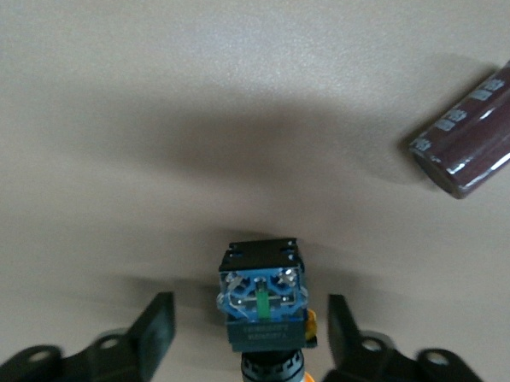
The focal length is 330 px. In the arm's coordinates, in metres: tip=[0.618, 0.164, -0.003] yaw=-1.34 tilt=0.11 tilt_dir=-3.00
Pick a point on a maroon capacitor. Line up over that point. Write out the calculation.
Maroon capacitor: pixel (500, 119)
Spot straight below the gripper: (253, 307)
Error right in the picture ~ 0.093 m
Error up in the picture ~ 0.091 m
Picture right, in the arm's axes = (cos(yaw), sin(yaw)) = (cos(-1.34), sin(-1.34)) = (0.229, -0.973)
Picture up, in the arm's axes = (-sin(yaw), cos(yaw)) = (0.973, 0.229)
Move = error right * picture right + error up * picture up = 0.093 * (0.229, -0.973) + 0.091 * (0.973, 0.229) = (0.110, -0.070) m
Goal = tip + move = (0.618, 0.164) + (0.110, -0.070) = (0.728, 0.094) m
Length of the move = sqrt(0.110**2 + (-0.070)**2) = 0.130 m
Lined up already (within 0.02 m)? 0.130 >= 0.02, so no
